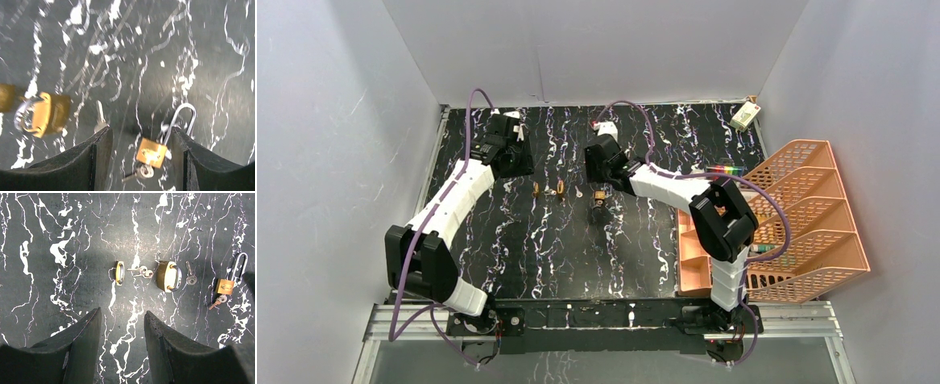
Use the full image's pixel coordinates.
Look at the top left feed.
Operator: Is the gripper to the left of the shackle seen at (184, 104) in the image? Answer yes or no.
Robot: Yes
Operator: Report the distance the shackle seen at (184, 104) lies ahead of the fingertips along the gripper's heading.
Robot: 6.0 cm
Operator: Measured only along the gripper's pointing direction, how far away from the fingertips is the key seen at (137, 173)?
Robot: 0.6 cm
Operator: Is the arm lined up on the small padlock seen at (151, 152), give or take 3 cm? Answer yes or no.
Robot: No
Operator: How far into the scene is the small padlock seen at (151, 152), counting from the camera?
Robot: 21.5 cm
